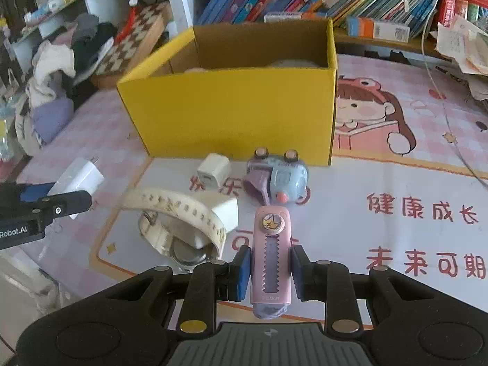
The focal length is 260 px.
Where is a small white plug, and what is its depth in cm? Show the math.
Position in the image: (213, 174)
Edges: (204, 185), (223, 155)
Span in the image = sqrt((223 - 204)^2 + (185 - 155)^2) = 36 px
Actual span ≈ 4.0 cm
Depth = focal length * actual span / span in the image = 260 * 4.0 / 36 = 28.9 cm
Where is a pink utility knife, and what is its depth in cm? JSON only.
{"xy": [271, 254], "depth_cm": 13.2}
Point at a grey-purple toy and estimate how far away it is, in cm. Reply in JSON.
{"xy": [278, 177], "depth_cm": 23.7}
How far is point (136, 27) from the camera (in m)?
0.526
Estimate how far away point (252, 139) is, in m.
0.275
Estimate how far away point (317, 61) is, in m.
0.381
